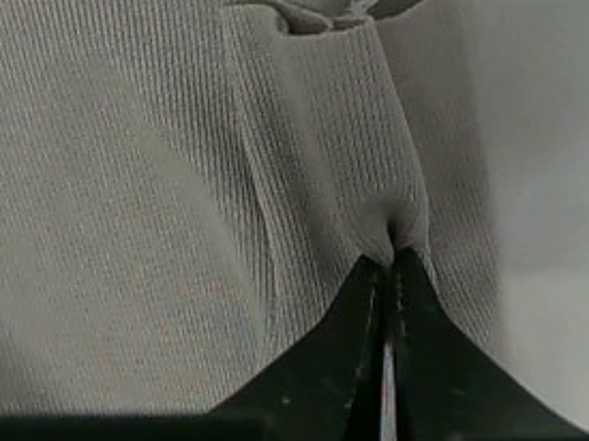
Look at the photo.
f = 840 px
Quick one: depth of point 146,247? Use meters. 0.164 m
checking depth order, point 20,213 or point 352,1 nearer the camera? point 352,1
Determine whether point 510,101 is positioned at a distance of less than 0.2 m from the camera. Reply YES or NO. YES
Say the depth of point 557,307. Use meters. 0.165 m
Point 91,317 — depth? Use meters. 0.174 m
